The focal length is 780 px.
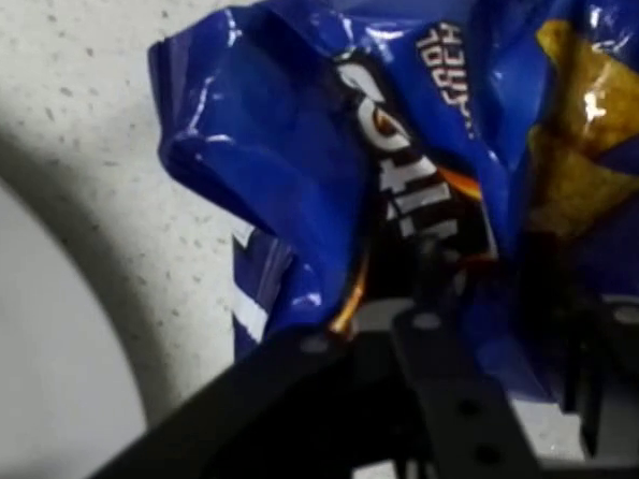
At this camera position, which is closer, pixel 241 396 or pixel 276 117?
pixel 241 396

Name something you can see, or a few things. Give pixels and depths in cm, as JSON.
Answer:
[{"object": "bag", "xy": [293, 114], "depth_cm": 16.1}]

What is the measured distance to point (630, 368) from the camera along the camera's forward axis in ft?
0.347

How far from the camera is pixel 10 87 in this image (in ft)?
0.664

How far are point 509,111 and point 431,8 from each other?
0.083ft

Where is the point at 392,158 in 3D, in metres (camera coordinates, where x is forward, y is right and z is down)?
(0.162, 0.015, -0.017)

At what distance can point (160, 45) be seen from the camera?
177 millimetres

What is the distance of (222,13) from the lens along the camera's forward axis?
161 millimetres

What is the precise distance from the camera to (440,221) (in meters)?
0.163

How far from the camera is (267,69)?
0.527ft

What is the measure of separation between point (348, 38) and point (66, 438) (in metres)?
0.163

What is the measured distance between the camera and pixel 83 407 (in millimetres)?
242

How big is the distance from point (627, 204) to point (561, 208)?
1.5cm

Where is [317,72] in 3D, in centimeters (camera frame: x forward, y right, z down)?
(16.3, 0.0, -3.5)

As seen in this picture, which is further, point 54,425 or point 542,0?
point 54,425

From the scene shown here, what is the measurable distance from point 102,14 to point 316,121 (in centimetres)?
6.9

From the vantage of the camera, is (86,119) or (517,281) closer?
(517,281)

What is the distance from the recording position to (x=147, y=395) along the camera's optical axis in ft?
0.817
